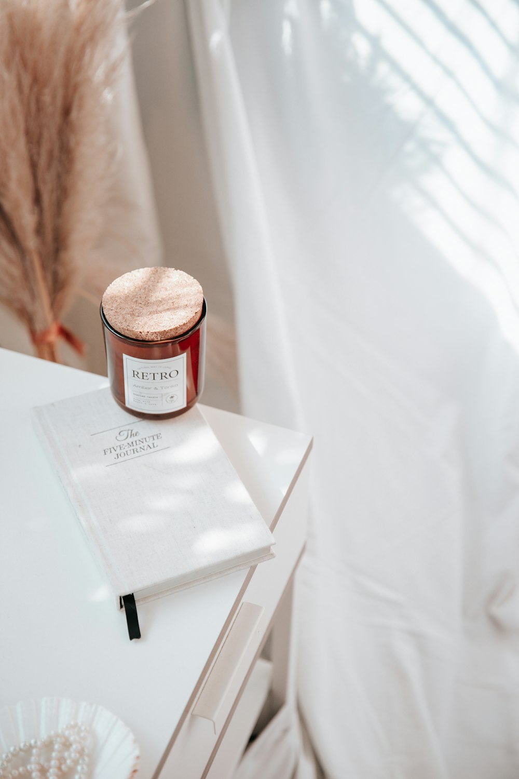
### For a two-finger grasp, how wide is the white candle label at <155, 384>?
I'd say 0.048 m.

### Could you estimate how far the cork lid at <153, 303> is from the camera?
Looks like 0.751 m.

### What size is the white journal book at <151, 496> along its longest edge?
Looks like 0.192 m.

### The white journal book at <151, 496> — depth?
Maybe 0.753 m.

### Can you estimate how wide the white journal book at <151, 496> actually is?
Maybe 0.133 m.

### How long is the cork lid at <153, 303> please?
I'd say 0.077 m.

